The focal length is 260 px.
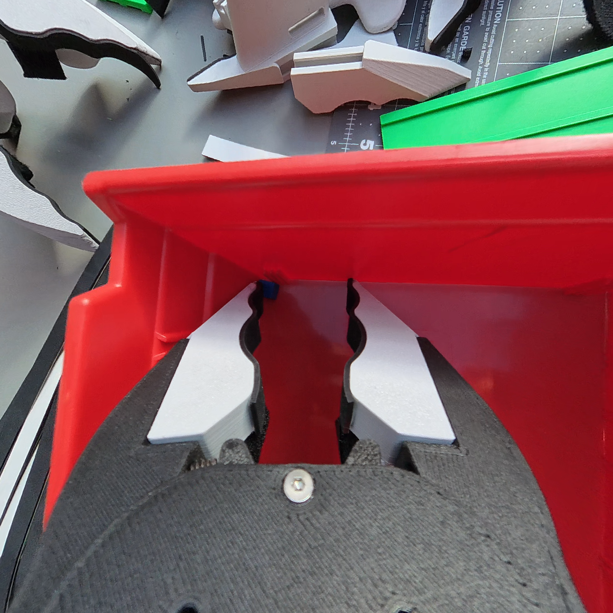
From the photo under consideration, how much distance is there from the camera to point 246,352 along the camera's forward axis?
0.286ft

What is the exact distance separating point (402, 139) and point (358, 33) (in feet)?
0.243

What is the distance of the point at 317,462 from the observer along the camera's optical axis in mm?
155

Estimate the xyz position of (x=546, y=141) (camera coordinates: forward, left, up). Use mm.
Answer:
(52, -48, 33)

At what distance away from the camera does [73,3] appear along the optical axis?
155 mm

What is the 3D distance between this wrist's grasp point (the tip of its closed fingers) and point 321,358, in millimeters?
47

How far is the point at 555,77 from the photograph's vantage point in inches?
5.22

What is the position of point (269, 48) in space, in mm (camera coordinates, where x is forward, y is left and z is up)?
(160, 23, 161)

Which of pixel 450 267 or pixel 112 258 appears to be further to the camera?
pixel 450 267

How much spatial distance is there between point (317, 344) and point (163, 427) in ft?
0.340

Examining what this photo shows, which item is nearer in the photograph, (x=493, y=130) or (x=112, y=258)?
(x=112, y=258)

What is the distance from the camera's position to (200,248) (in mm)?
113

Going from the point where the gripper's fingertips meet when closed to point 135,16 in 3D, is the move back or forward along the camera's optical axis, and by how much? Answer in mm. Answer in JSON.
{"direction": "forward", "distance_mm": 52}

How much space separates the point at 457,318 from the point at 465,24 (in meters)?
0.173

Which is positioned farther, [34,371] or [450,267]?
[34,371]

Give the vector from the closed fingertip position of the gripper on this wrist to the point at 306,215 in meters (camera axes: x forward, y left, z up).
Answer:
(-0.073, -0.001, 0.014)

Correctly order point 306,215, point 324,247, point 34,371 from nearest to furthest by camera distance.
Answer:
point 306,215 < point 324,247 < point 34,371

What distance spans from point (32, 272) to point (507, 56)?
14.30 inches

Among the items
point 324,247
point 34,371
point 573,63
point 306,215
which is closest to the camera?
point 306,215

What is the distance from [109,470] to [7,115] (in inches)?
10.42

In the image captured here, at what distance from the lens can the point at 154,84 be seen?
198mm

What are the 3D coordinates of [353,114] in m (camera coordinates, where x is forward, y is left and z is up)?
(0.163, -0.030, 0.121)

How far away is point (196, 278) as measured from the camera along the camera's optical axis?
0.366 ft

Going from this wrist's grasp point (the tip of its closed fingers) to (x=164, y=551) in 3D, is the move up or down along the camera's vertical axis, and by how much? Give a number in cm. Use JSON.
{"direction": "down", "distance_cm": 5.5}

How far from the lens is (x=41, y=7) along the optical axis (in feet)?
0.486

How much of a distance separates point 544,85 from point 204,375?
0.213 m

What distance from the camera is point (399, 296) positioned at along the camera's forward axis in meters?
0.150
